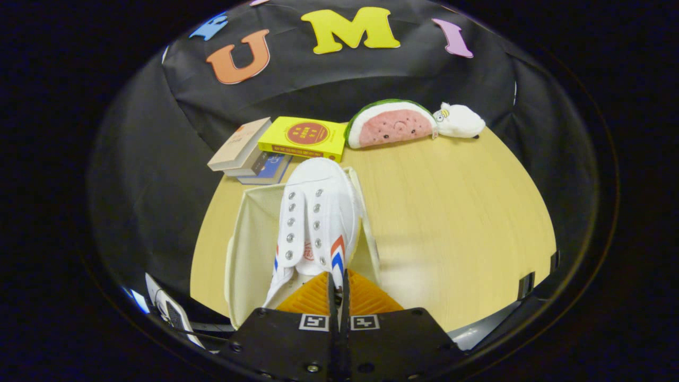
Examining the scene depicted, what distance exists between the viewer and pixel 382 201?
39.1cm

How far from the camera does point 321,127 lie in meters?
0.514

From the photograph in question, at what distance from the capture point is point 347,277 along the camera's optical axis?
120 millimetres

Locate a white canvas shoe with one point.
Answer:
[315,212]

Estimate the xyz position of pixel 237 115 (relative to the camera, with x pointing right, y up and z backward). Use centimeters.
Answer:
(-52.1, 44.0, -62.2)

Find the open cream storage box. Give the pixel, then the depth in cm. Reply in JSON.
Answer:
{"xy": [249, 239], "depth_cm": 23.3}

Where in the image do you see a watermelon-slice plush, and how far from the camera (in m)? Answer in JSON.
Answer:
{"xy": [392, 124], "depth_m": 0.438}

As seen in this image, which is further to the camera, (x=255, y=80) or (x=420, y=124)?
(x=255, y=80)

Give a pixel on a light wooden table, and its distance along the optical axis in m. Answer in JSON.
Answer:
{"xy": [456, 223], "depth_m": 0.310}

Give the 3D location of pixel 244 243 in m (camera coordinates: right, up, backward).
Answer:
(-0.151, -0.084, -0.217)

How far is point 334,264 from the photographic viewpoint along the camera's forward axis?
5.00 inches

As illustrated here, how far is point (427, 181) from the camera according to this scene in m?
0.400

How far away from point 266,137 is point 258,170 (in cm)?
12.0

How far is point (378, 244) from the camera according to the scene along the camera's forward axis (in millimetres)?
326

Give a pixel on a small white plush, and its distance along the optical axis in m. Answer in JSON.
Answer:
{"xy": [459, 121], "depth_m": 0.409}

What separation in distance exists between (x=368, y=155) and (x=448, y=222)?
0.314 metres

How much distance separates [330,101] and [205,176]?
802 mm

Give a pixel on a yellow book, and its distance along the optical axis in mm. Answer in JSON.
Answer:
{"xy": [305, 137], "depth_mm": 479}

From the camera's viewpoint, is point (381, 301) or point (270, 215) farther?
point (270, 215)

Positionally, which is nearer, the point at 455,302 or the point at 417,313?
the point at 417,313

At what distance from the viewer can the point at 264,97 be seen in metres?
0.577

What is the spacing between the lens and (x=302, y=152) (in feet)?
1.534

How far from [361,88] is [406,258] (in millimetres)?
713
